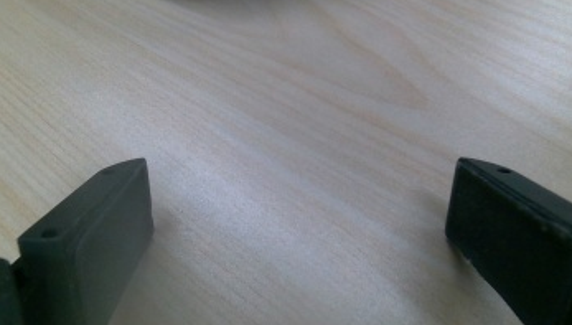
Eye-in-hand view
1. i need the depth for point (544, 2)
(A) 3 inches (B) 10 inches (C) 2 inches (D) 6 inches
D
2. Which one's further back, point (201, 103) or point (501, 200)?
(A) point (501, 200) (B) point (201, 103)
B
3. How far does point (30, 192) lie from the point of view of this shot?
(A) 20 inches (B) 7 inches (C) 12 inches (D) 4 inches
D
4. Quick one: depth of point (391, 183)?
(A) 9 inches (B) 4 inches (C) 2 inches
B
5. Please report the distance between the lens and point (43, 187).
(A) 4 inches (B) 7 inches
A
